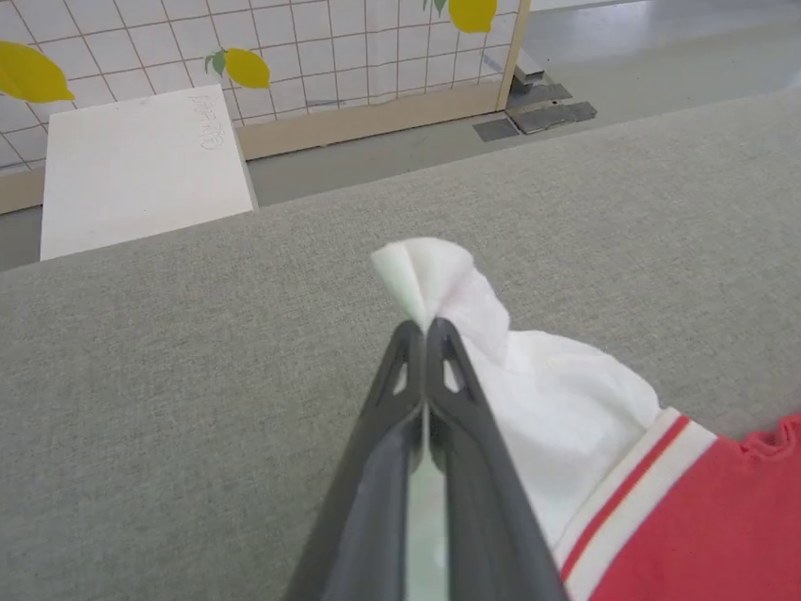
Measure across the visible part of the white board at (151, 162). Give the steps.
Physical span ≈ 22.7 cm
Endpoints: (44, 188), (238, 143)
Span in pixels = √((238 − 44)² + (188 − 143)²) = 199 px
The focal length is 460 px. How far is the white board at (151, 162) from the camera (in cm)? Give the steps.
Depth = focal length × physical span / span in pixels = 460 × 22.7 / 199 = 52.5 cm
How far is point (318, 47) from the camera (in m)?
0.645
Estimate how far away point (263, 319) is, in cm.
19.9
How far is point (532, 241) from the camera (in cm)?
22.9
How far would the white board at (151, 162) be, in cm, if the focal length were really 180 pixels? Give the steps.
Depth = focal length × physical span / span in pixels = 180 × 22.7 / 199 = 20.5 cm
